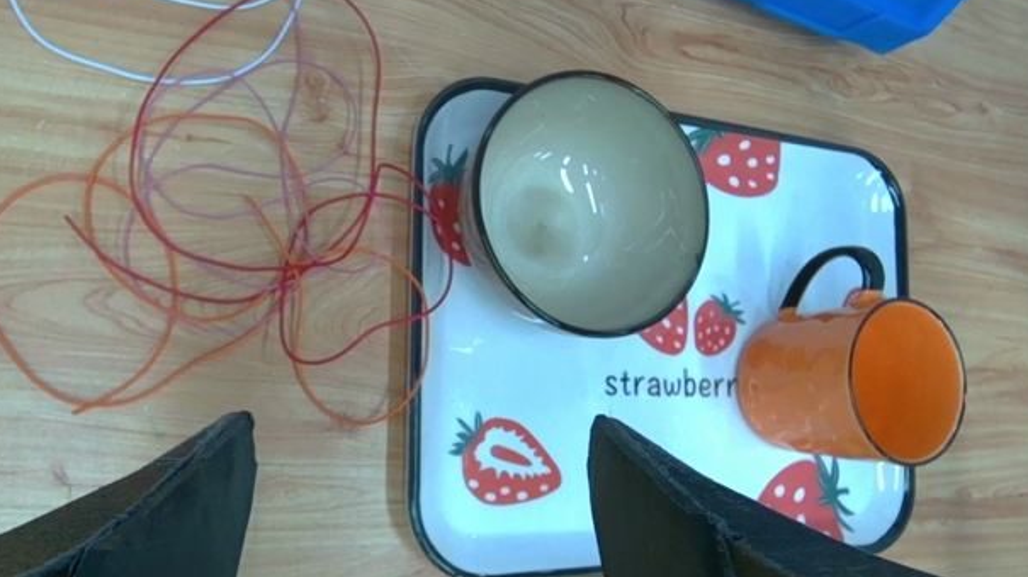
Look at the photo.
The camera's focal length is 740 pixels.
The physical width of the orange mug comes out to 11.5cm.
The distance separating the orange mug at <848, 372> and the strawberry-print tray at <522, 380> is roughly 16.7cm.
The blue bin lies at roughly 44.8cm from the camera.
